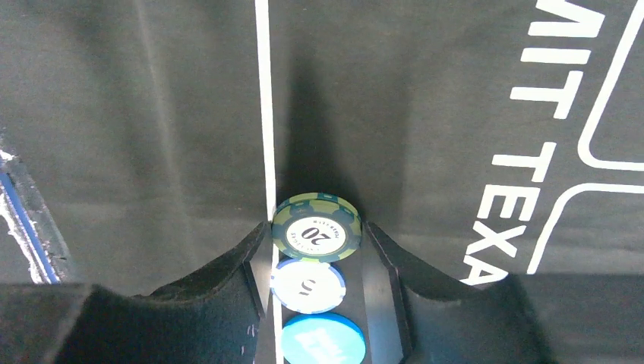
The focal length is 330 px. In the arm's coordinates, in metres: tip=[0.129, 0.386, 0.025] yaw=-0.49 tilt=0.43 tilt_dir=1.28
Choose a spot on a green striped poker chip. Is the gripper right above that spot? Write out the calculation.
Green striped poker chip: pixel (317, 226)
Where the gripper would land: (318, 227)
Offset right in the image ≈ 0.001 m
Offset up in the image ≈ 0.006 m
Image right, in the arm's axes = (cos(yaw), sin(yaw)) = (cos(-0.49), sin(-0.49)) = (0.882, -0.471)
Image up, in the arm's axes = (-sin(yaw), cos(yaw)) = (0.471, 0.882)
Move = offset right × image right + offset up × image up = 0.001 × (0.882, -0.471) + 0.006 × (0.471, 0.882) = (0.004, 0.005) m
Target = tip + move = (0.129, 0.386) + (0.004, 0.005) = (0.133, 0.391) m
Length of the move = √(0.004² + 0.005²) = 0.006 m
Lined up (within 0.02 m)? 0.006 < 0.02, so yes
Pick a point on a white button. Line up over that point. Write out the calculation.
White button: pixel (307, 286)
Where the gripper would land: (318, 227)
Offset right in the image ≈ -0.005 m
Offset up in the image ≈ -0.041 m
Image right, in the arm's axes = (cos(yaw), sin(yaw)) = (cos(-0.49), sin(-0.49)) = (0.882, -0.471)
Image up, in the arm's axes = (-sin(yaw), cos(yaw)) = (0.471, 0.882)
Move = offset right × image right + offset up × image up = -0.005 × (0.882, -0.471) + (-0.041) × (0.471, 0.882) = (-0.024, -0.034) m
Target = tip + move = (0.129, 0.386) + (-0.024, -0.034) = (0.105, 0.352) m
Length of the move = √((-0.024)² + (-0.034)²) = 0.042 m
Lined up to begin with (within 0.02 m)? 0.042 ≥ 0.02, so no
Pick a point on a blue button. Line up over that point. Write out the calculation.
Blue button: pixel (323, 341)
Where the gripper would land: (318, 227)
Offset right in the image ≈ 0.003 m
Offset up in the image ≈ -0.081 m
Image right, in the arm's axes = (cos(yaw), sin(yaw)) = (cos(-0.49), sin(-0.49)) = (0.882, -0.471)
Image up, in the arm's axes = (-sin(yaw), cos(yaw)) = (0.471, 0.882)
Move = offset right × image right + offset up × image up = 0.003 × (0.882, -0.471) + (-0.081) × (0.471, 0.882) = (-0.036, -0.073) m
Target = tip + move = (0.129, 0.386) + (-0.036, -0.073) = (0.093, 0.313) m
Length of the move = √((-0.036)² + (-0.073)²) = 0.081 m
Lined up to begin with (within 0.02 m)? 0.081 ≥ 0.02, so no
